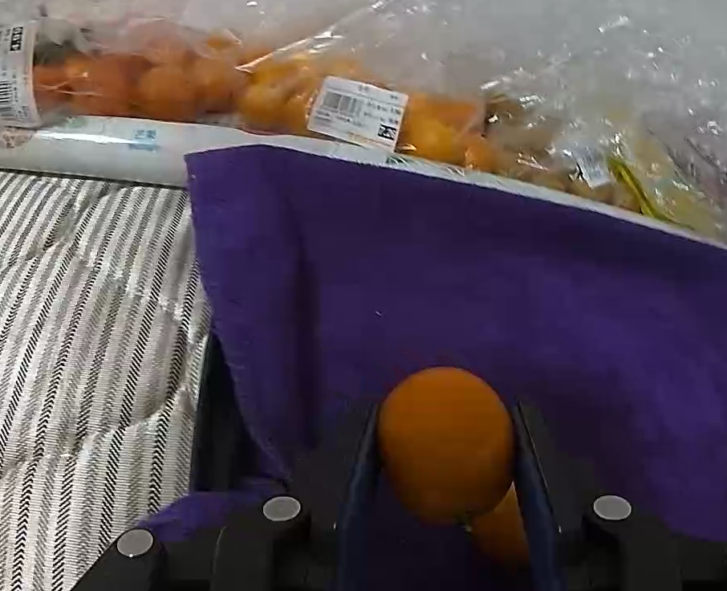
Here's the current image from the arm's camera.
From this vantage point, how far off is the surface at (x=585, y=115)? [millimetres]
Approx. 283 mm

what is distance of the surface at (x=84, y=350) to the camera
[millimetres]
Approx. 170 mm

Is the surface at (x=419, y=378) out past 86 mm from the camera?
Yes

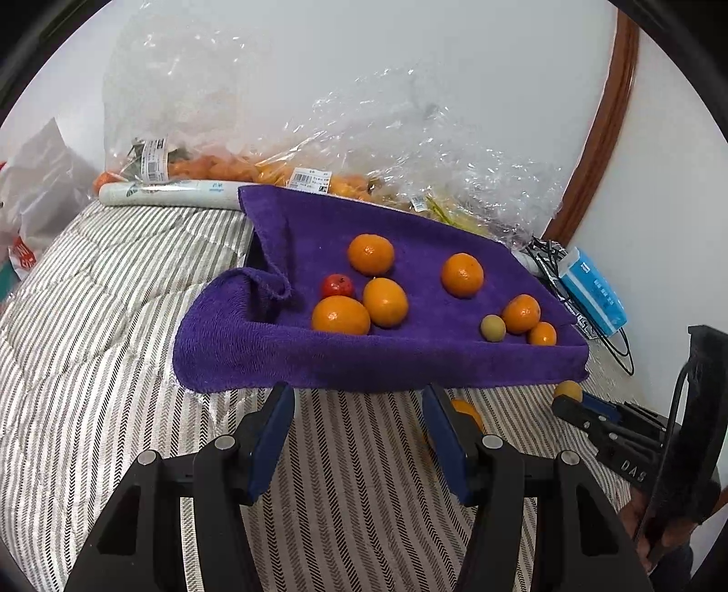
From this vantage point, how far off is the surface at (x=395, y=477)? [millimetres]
Approx. 131 mm

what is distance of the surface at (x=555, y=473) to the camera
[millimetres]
Approx. 58 mm

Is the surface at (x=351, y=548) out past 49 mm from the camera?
Yes

